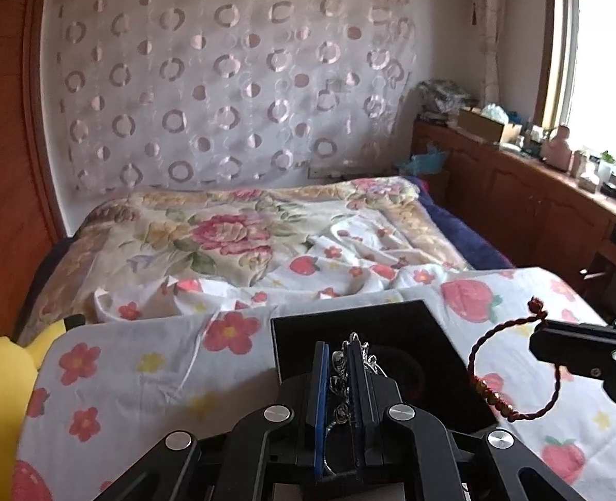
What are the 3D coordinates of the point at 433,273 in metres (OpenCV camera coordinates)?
(0.294, 0.052, 0.707)

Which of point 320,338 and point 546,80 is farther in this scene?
point 546,80

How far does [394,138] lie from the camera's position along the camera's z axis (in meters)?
2.059

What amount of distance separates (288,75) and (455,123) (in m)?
1.064

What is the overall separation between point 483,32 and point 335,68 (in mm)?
1040

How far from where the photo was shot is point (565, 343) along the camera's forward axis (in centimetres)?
10.7

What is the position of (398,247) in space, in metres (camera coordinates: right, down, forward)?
(0.272, -0.010, 0.934)

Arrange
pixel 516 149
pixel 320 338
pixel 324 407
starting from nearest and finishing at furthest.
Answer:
pixel 324 407
pixel 320 338
pixel 516 149

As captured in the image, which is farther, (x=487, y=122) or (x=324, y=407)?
(x=487, y=122)

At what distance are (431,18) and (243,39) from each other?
126.9 centimetres

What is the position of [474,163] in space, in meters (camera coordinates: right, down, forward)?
(0.928, -0.510, 1.581)

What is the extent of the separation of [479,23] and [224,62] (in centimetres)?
166.4

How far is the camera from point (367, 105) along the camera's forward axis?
6.263 ft

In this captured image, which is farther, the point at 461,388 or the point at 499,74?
the point at 499,74

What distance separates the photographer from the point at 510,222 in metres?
1.376

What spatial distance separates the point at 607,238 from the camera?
2.742 feet

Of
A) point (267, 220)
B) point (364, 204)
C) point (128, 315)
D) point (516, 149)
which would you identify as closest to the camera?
point (128, 315)

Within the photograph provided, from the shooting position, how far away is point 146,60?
1439 millimetres

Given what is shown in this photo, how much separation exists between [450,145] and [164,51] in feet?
5.937

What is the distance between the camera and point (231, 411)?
0.732 ft

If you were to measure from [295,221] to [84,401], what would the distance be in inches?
36.67

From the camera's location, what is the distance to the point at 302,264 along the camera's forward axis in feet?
2.820

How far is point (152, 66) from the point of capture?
1.471m
